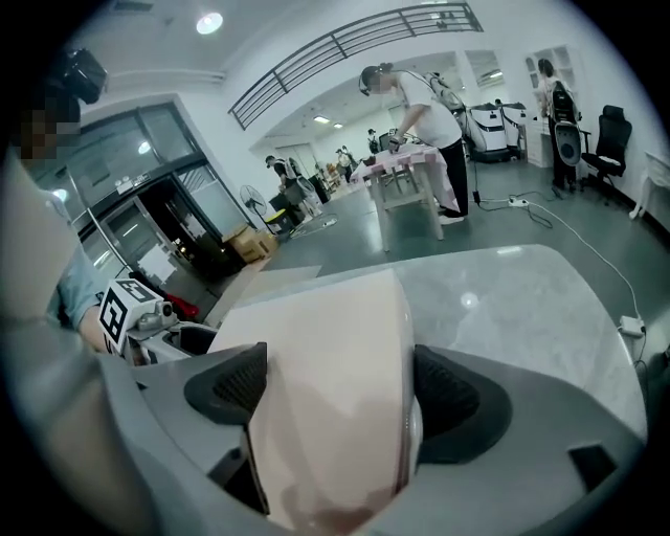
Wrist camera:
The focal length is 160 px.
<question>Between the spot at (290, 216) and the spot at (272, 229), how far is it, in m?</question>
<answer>0.60 m</answer>
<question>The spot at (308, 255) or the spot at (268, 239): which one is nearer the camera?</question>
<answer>The spot at (308, 255)</answer>
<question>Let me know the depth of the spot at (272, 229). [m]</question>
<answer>3.33 m</answer>
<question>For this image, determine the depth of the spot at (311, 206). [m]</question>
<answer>3.42 m</answer>
